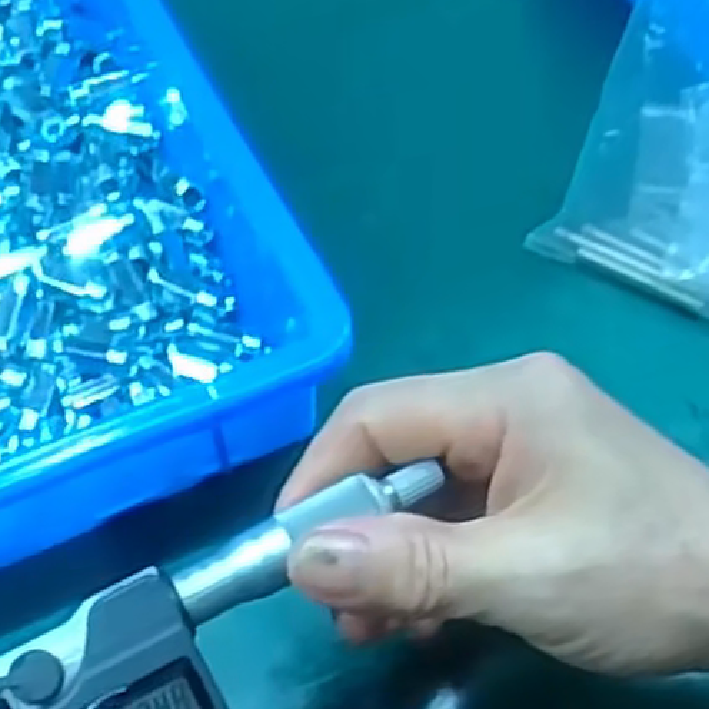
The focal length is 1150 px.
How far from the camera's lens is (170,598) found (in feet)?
0.874

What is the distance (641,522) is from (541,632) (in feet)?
0.116

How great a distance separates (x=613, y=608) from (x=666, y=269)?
0.194 m

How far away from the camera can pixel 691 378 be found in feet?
1.360

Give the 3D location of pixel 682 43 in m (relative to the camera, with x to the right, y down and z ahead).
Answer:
(0.115, -0.107, 0.412)

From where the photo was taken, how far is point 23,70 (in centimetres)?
45.1

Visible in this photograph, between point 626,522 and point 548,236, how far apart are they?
0.199 metres

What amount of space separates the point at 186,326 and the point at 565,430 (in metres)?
0.178

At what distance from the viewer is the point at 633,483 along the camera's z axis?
0.891 ft

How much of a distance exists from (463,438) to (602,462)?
3.5 centimetres

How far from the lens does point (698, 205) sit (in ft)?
1.371

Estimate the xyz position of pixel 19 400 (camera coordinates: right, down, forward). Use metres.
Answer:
(-0.111, 0.016, 0.384)

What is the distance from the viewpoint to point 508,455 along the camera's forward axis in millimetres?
280

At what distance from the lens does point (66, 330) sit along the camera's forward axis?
15.77 inches

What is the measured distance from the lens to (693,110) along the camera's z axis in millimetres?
412

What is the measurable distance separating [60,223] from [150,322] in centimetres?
5.3

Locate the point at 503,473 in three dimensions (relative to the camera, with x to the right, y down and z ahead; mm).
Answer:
(37, 30, 282)

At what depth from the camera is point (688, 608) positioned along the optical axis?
264 mm
